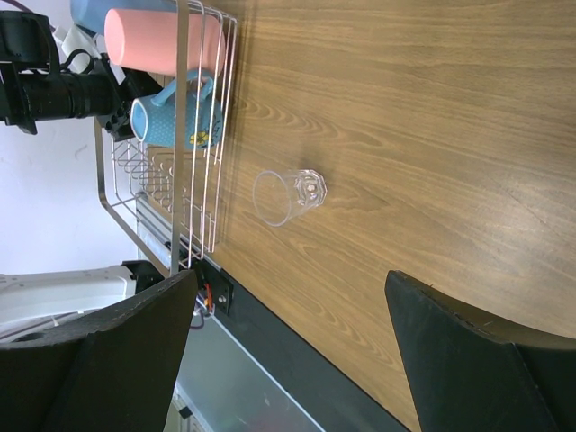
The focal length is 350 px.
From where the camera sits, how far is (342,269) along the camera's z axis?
1.446 feet

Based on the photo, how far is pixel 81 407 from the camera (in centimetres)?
6.7

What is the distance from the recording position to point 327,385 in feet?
1.663

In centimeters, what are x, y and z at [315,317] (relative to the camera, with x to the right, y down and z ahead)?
(3.3, 13.9, 49.6)

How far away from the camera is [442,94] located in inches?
12.22

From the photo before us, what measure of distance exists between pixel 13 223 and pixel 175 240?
0.451 metres

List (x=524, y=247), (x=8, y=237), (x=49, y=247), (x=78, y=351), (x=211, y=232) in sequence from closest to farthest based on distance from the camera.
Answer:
(x=78, y=351)
(x=524, y=247)
(x=211, y=232)
(x=8, y=237)
(x=49, y=247)

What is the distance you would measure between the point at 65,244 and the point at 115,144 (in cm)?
28.4

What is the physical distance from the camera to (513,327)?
0.278 feet

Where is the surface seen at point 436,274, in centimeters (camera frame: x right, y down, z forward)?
(14.4, 5.7, 35.1)

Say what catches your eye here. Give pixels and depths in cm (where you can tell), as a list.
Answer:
- rack (184, 135): 46.7 cm
- pink tumbler (153, 40): 40.6 cm
- glass (288, 193)

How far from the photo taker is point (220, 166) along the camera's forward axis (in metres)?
0.577

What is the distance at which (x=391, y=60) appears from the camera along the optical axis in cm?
33.7

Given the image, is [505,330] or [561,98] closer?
[505,330]

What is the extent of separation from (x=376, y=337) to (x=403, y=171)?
0.205m

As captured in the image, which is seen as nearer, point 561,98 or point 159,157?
point 561,98

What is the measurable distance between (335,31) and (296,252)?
0.913ft

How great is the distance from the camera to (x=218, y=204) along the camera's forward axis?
2.013 feet
